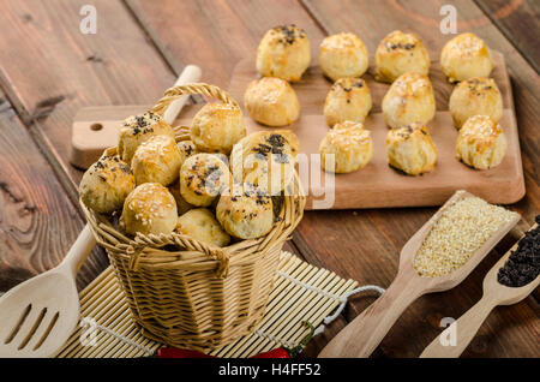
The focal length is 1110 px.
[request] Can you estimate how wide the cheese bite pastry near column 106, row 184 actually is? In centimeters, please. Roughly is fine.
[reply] ~4 centimeters
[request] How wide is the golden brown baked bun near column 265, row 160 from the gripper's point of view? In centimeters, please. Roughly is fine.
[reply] ~4 centimeters
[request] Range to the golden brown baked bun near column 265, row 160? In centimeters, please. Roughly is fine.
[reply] ~74 centimeters
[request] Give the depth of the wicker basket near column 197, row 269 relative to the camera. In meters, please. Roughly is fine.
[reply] ~0.69 meters
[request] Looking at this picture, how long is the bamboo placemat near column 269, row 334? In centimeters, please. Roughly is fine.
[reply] ~21 centimeters
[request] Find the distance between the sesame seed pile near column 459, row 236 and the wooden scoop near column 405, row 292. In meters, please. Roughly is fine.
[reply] ~0.07 meters
